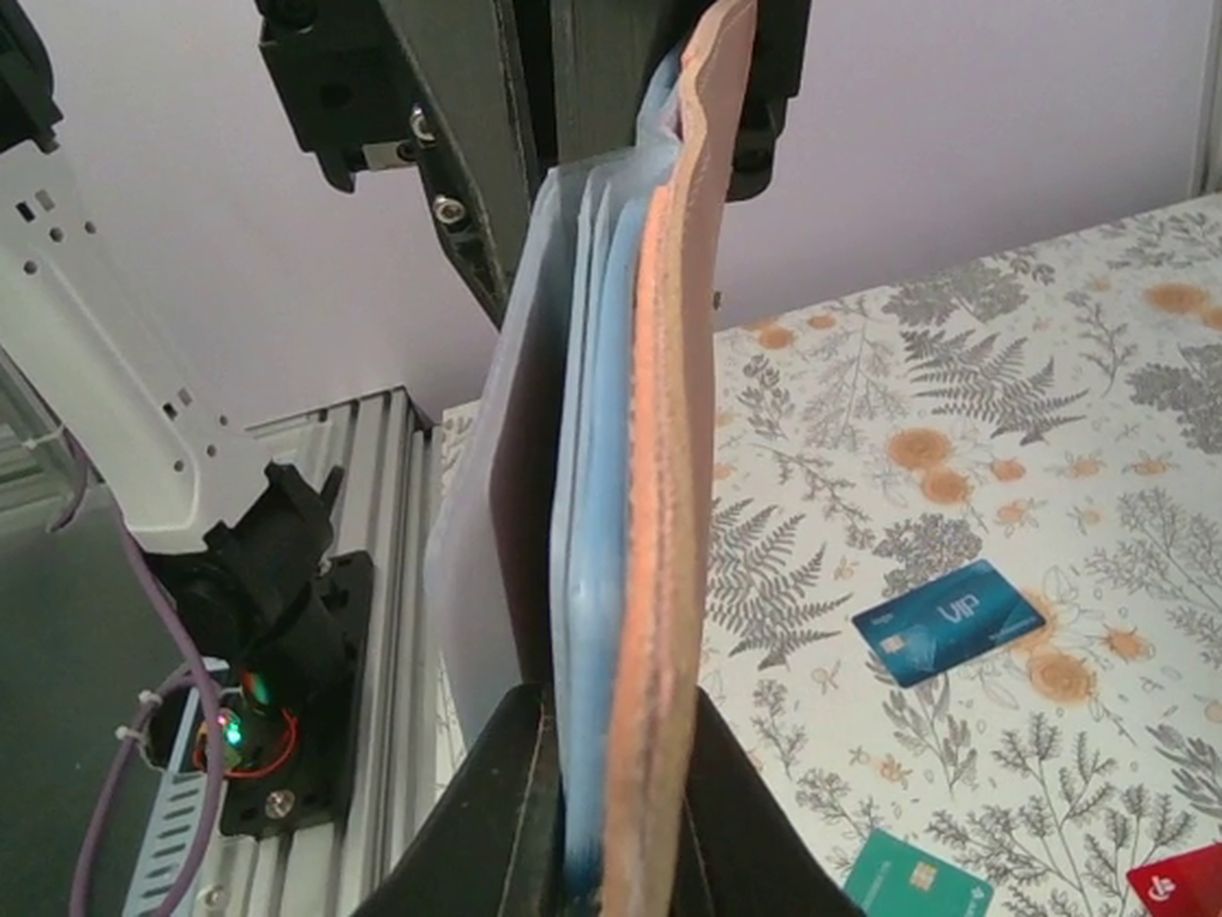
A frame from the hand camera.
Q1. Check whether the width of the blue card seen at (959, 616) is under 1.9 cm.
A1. no

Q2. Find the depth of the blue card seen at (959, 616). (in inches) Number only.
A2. 19.6

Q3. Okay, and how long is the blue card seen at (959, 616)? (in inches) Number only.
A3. 3.3

